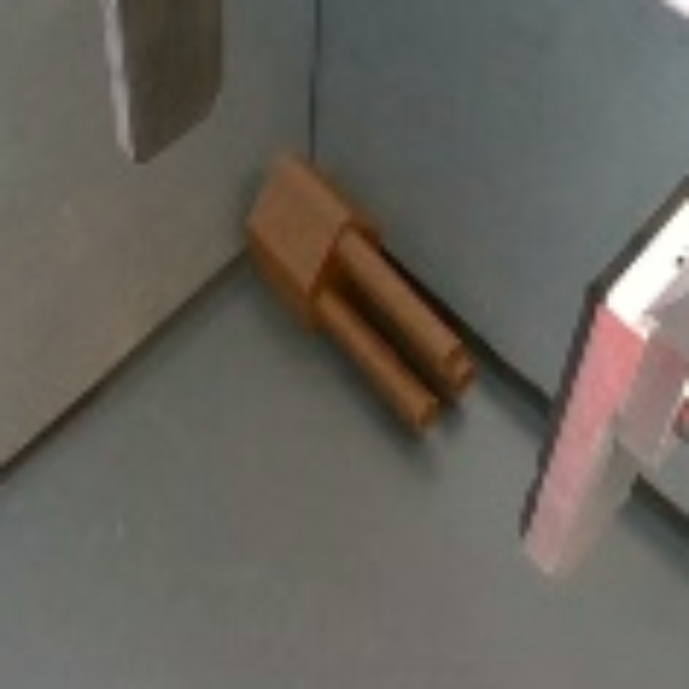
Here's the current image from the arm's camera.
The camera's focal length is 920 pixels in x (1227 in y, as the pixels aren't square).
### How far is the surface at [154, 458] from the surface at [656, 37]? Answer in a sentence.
The vector from the surface at [154, 458] to the surface at [656, 37] has a length of 22.1 centimeters.

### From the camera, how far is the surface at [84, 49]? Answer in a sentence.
The camera is separated from the surface at [84, 49] by 35.8 centimeters.

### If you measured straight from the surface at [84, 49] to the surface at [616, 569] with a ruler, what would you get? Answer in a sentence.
The distance separating the surface at [84, 49] and the surface at [616, 569] is roughly 24.8 centimeters.

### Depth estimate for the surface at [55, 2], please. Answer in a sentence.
The z-distance from the camera to the surface at [55, 2] is 35.1 centimeters.

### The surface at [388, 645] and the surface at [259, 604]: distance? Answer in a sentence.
The direct distance between the surface at [388, 645] and the surface at [259, 604] works out to 4.6 centimeters.

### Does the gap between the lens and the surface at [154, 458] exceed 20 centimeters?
Yes.

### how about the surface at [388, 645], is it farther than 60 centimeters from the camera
No.

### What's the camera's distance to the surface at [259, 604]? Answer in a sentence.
Along the camera's viewing axis, the surface at [259, 604] is 31.8 centimeters out.

